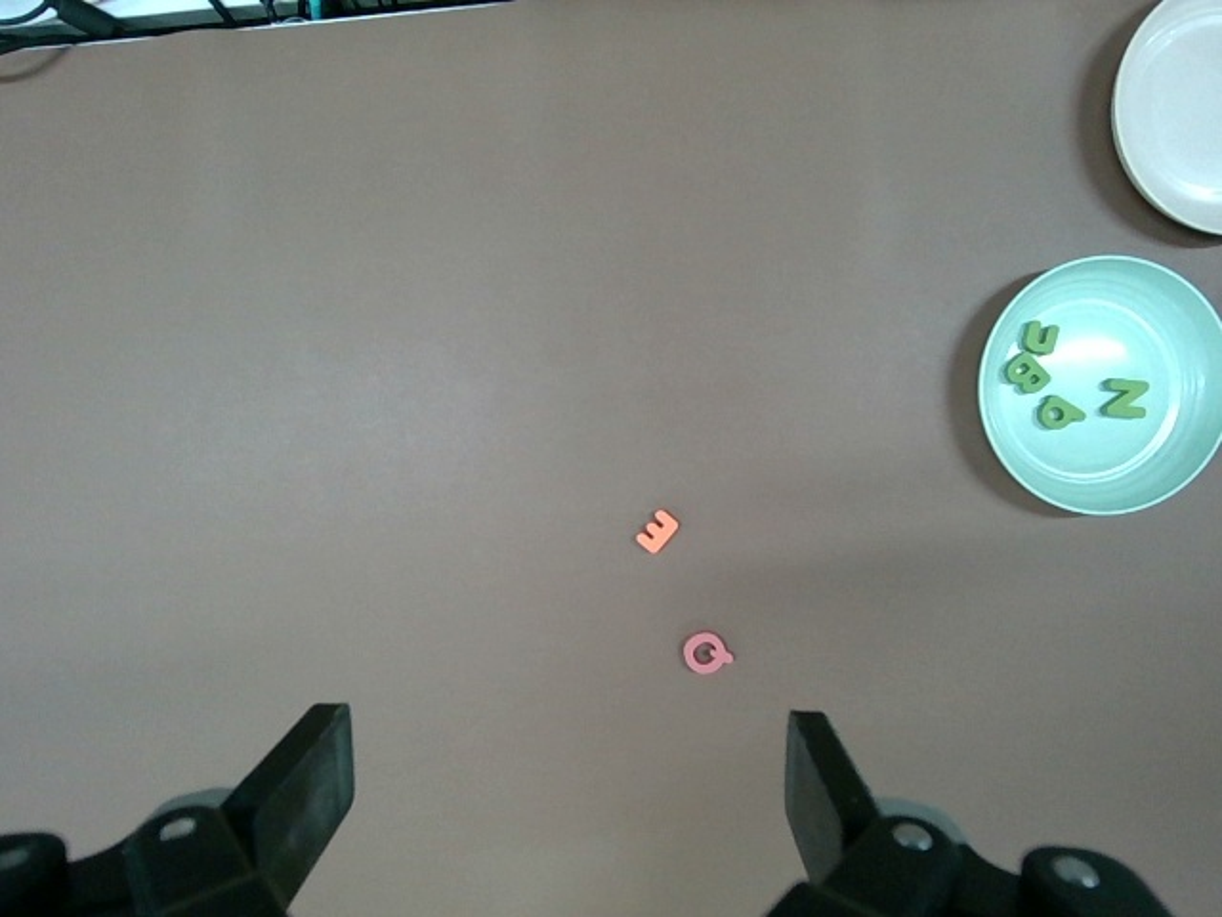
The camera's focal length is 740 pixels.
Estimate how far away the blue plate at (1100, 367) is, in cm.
57.1
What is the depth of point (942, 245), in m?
0.583
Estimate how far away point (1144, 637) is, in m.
0.598
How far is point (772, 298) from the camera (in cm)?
58.4
